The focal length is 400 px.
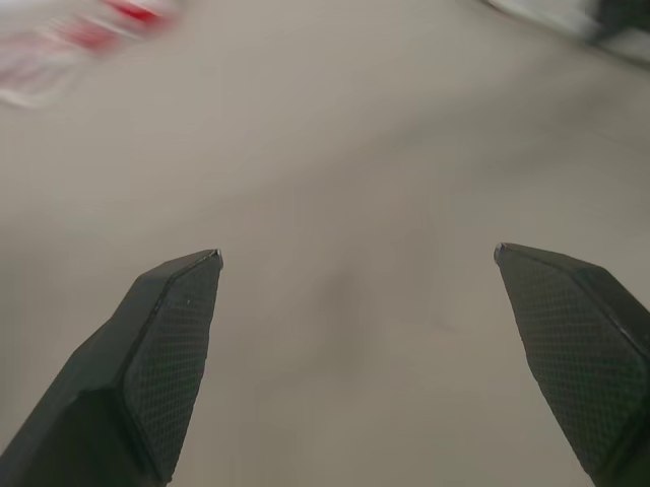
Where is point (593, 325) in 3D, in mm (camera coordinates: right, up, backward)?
(44, -13, -66)

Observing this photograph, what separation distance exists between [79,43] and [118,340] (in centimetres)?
37.4

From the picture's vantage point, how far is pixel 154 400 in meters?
0.06

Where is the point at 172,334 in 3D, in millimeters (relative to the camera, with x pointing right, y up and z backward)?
(-27, -16, -69)

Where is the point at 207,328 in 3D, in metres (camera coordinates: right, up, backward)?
(-0.027, -0.019, -0.090)

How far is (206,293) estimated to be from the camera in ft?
0.29

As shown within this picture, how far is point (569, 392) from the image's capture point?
0.237 feet

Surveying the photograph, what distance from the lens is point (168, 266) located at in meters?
0.08

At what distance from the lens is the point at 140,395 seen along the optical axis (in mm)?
59

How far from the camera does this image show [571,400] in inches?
2.82

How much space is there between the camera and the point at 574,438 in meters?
0.07

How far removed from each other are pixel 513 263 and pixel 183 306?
0.243ft

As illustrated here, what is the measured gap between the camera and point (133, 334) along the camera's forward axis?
6.1 centimetres

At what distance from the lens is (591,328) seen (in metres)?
0.07

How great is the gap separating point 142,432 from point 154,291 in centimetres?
2.3
